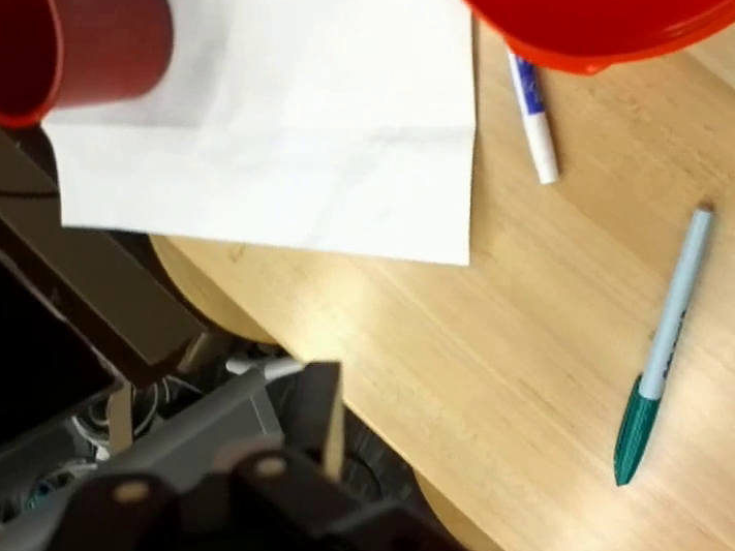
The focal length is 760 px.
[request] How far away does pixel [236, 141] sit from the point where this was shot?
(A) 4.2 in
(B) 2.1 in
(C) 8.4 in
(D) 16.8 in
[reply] D
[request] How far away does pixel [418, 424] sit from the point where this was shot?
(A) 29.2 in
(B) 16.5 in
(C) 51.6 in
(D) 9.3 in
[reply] B
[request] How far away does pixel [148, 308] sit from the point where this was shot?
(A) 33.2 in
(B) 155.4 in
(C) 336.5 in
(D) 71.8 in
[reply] D
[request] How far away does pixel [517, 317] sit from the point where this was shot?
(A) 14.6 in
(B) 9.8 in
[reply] A
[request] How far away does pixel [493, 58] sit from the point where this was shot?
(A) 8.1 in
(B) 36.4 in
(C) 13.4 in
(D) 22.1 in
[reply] C
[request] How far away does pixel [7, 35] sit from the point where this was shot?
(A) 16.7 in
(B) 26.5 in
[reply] A
